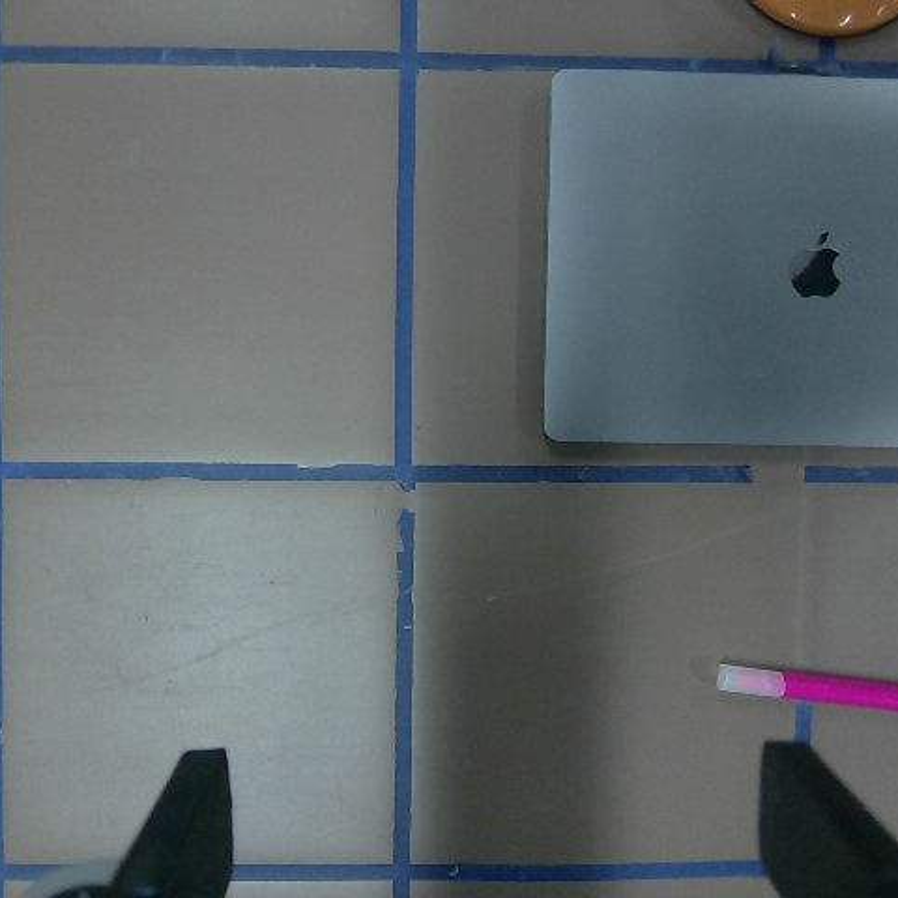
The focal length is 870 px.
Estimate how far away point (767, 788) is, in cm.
14.2
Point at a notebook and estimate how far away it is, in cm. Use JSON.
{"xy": [781, 251], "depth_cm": 50.2}
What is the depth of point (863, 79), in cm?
50.0
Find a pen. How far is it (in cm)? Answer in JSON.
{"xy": [751, 681], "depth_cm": 51.1}
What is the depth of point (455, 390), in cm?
51.0
